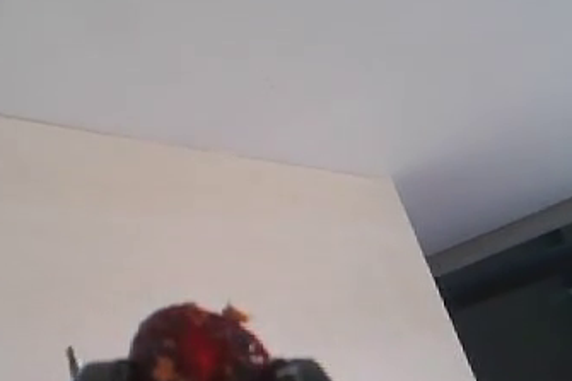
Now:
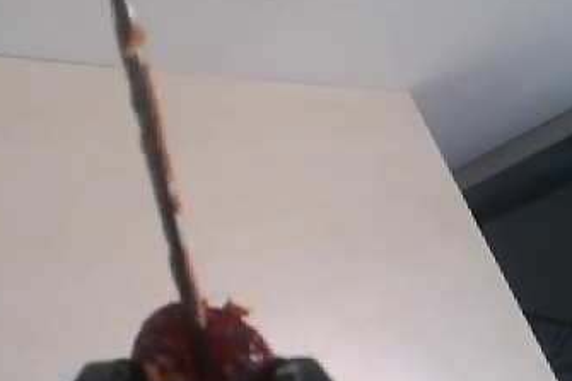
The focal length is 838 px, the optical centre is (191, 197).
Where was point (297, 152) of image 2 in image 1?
[283, 232]
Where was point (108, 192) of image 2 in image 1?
[100, 258]
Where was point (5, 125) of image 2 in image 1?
[8, 185]
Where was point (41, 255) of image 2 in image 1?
[31, 316]
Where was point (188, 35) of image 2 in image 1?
[190, 112]
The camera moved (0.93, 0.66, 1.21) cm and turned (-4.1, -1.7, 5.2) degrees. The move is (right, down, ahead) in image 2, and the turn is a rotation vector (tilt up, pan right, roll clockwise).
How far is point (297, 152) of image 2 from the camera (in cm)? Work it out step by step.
In image 1: (283, 232)
Lens distortion: small
With the camera's turn undone = (283, 232) rotated by (4.1, 1.7, -5.2) degrees = (308, 162)
Disparity in x = 308 - 297 = 11 px
Pixels from centre = 308 - 191 = 117 px
Depth = (focal length · move right - pixels from centre · move ahead) / disparity = (838 · 0.93 - 117 · 1.21) / 11 = (779.34 - 141.57) / 11 = 637.77 / 11 = 58.0 cm
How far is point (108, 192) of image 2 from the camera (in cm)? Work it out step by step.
In image 1: (100, 258)
Lens distortion: small
With the camera's turn undone = (100, 258) rotated by (4.1, 1.7, -5.2) degrees = (128, 205)
Disparity in x = 128 - 108 = 20 px
Pixels from centre = 128 - 191 = -63 px
Depth = (focal length · move right - pixels from centre · move ahead) / disparity = (838 · 0.93 - (-63) · 1.21) / 20 = (779.34 - (-76.23)) / 20 = 855.57 / 20 = 42.8 cm
